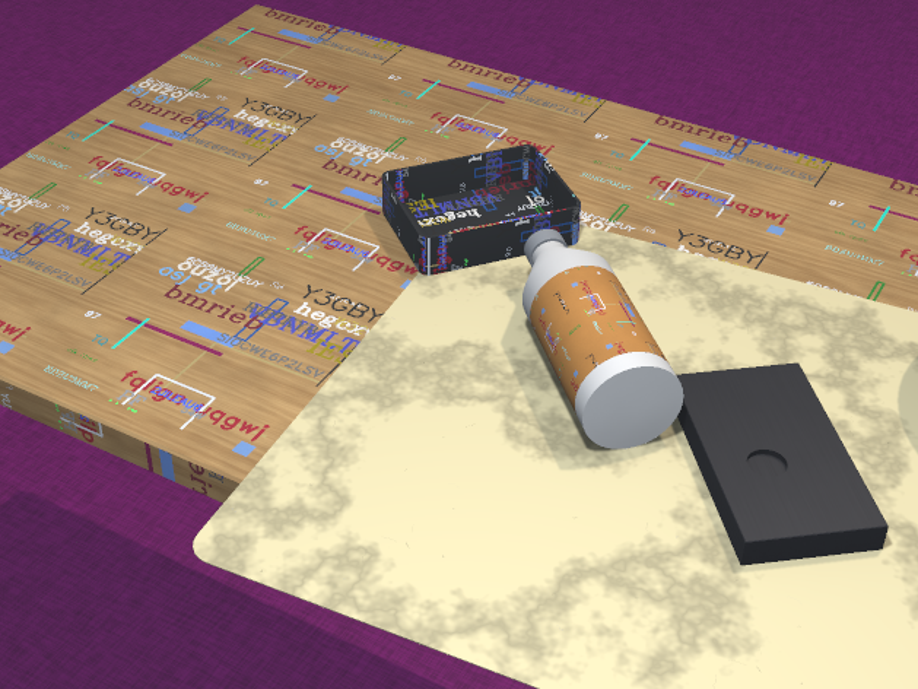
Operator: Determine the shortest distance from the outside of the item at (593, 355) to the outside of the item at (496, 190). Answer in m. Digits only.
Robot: 0.037
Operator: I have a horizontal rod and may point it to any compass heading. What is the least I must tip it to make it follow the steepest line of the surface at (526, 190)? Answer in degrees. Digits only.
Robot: 1
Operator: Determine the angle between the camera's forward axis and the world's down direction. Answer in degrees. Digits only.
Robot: 52
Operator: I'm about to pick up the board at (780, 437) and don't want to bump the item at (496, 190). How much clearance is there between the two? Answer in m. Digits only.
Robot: 0.188
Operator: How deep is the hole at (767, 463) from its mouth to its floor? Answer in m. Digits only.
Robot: 0.004
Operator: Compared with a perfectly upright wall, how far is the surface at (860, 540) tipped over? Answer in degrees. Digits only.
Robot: 0
